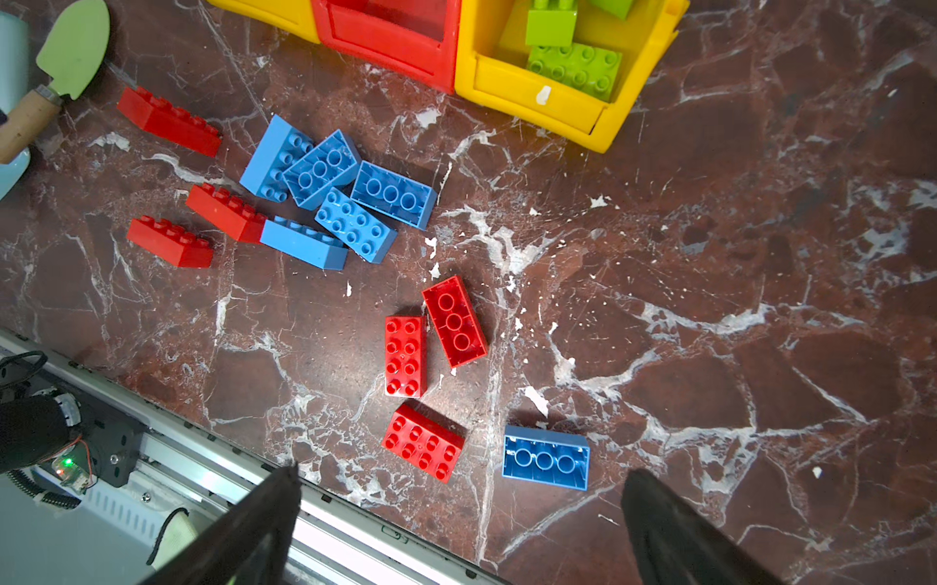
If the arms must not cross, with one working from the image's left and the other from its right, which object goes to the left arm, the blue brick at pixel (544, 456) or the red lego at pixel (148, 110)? The red lego
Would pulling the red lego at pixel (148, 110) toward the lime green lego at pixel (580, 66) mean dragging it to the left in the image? No
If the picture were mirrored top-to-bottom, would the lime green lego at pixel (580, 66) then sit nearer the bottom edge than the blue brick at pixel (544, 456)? Yes
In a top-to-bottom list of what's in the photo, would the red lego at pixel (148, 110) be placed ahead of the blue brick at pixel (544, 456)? Yes
